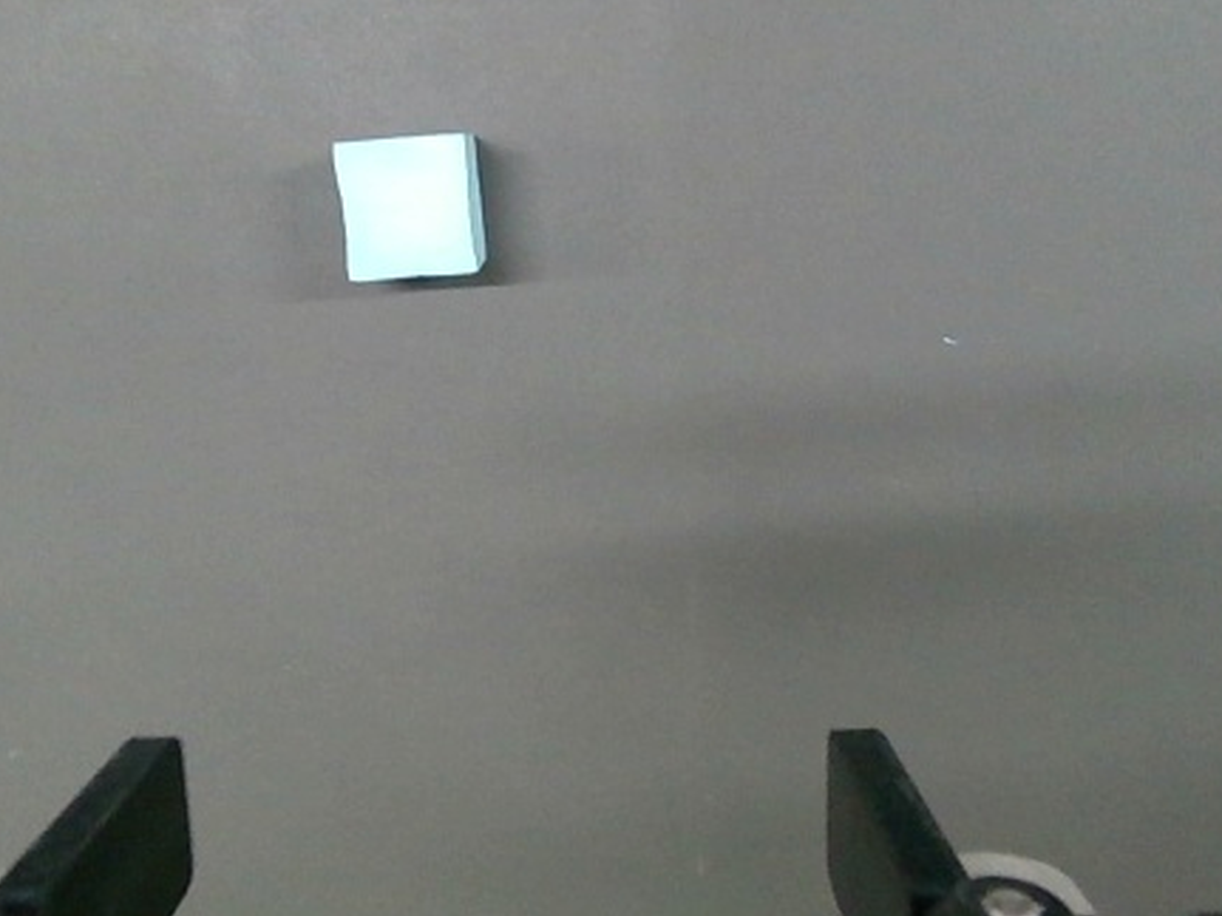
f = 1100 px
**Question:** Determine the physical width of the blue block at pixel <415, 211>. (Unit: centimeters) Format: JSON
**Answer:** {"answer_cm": 6.2}

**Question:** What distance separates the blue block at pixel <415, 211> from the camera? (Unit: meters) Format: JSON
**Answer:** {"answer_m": 0.483}

